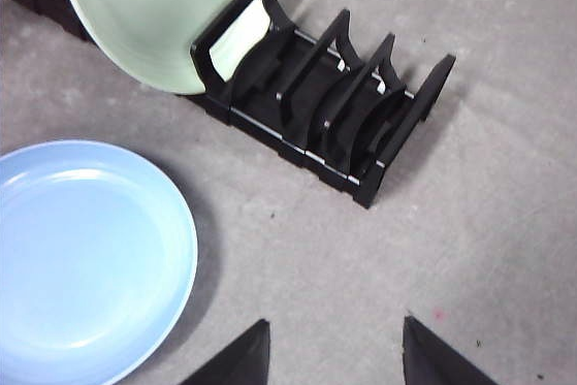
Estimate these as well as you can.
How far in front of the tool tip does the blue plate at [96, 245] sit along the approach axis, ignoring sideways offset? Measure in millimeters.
The blue plate at [96, 245] is 231 millimeters ahead.
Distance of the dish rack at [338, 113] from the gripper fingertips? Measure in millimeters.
Roughly 258 millimeters.
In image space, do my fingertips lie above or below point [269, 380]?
In the camera image, the fingertips are above point [269, 380].
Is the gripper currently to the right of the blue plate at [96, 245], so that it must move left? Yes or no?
Yes
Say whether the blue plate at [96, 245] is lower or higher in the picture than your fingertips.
In the picture, the blue plate at [96, 245] appears higher than the fingertips.
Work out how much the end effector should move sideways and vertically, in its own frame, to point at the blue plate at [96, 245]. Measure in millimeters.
The gripper should go 187 millimeters left and 77 millimeters down.
